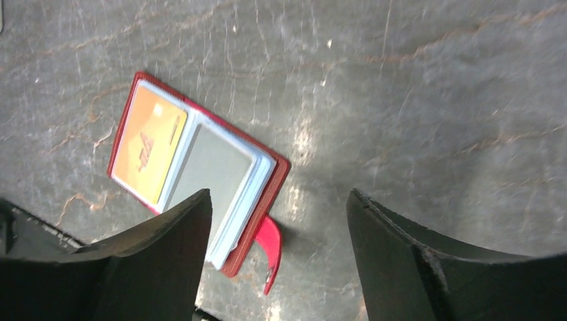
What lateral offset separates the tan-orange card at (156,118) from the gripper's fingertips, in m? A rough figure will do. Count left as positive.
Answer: 0.10
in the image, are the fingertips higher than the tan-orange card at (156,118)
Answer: no
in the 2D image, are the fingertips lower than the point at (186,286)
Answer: no
